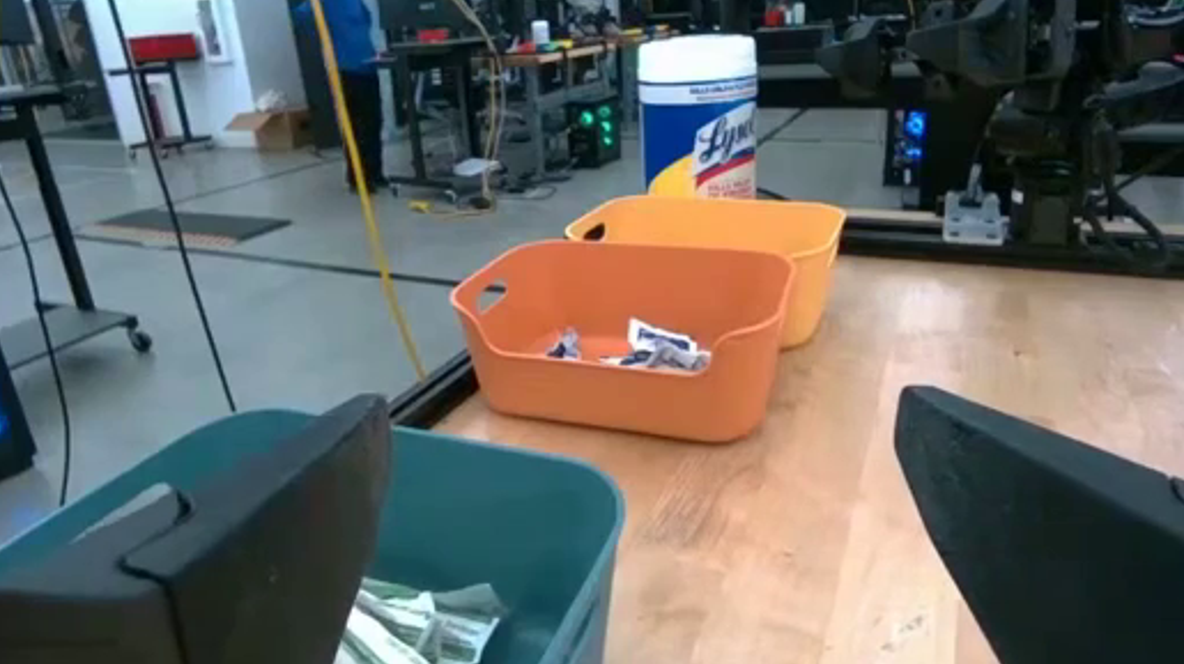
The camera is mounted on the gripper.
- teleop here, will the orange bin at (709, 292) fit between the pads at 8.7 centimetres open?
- No.
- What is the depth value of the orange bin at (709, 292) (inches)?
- About 21.1 inches.
